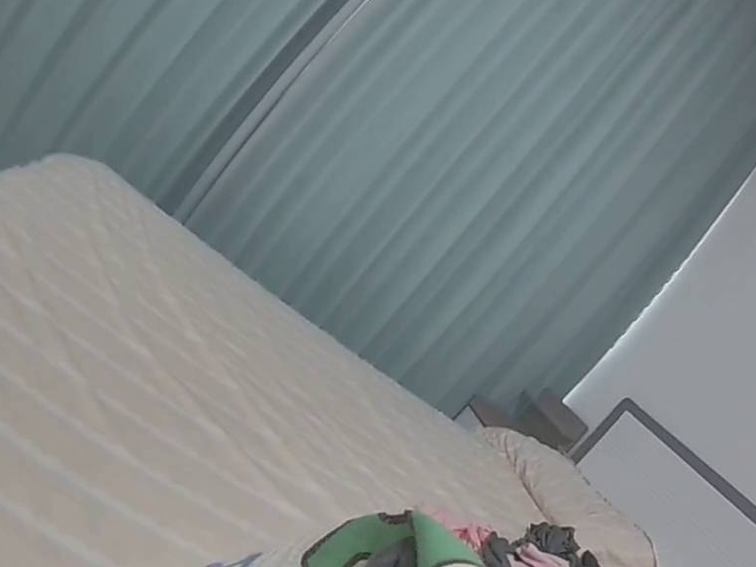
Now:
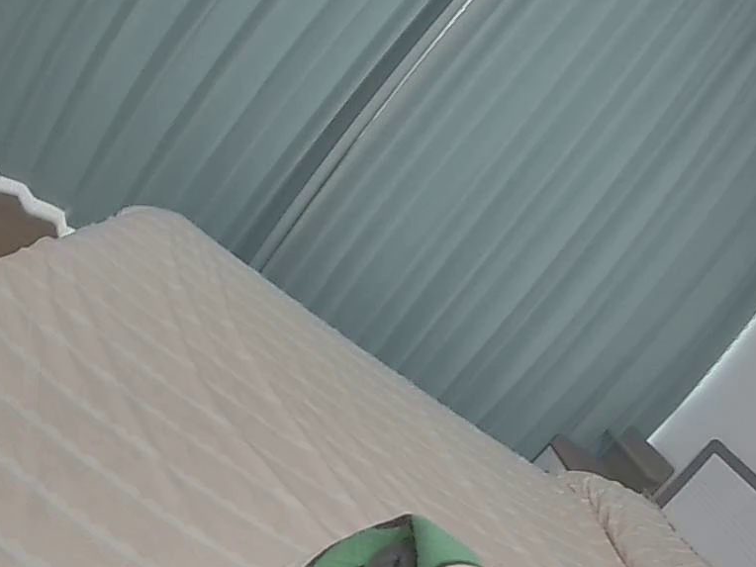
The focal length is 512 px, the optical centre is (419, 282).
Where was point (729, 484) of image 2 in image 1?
[644, 442]
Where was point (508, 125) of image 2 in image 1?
[433, 88]
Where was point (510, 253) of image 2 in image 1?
[431, 214]
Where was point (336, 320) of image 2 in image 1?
[259, 276]
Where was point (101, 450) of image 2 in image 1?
[27, 371]
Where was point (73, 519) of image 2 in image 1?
[0, 431]
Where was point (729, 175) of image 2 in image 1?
[645, 148]
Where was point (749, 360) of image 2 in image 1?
[660, 324]
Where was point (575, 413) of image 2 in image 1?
[493, 373]
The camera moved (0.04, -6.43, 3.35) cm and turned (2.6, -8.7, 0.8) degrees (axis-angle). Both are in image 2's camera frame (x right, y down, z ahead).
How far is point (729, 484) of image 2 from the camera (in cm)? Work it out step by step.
Match in image 1: (644, 442)
Lens distortion: too large to triangulate
Depth ~ 157.4 cm
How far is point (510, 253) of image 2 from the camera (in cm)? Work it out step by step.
Match in image 1: (431, 214)
Lens distortion: small
Without the rotation = (431, 214) rotated by (-2.6, 8.7, -0.8) degrees = (509, 236)
Parallax in y = 236 - 253 = -17 px
Pixels from centre = 236 - 282 = -46 px
Depth = (focal length * move down - pixels from centre * move ahead) / parallax = (512 * (-6.43) - (-46) * 3.35) / (-17) = (-3292.16 - (-154.1)) / (-17) = -3138.06 / (-17) = 184.6 cm
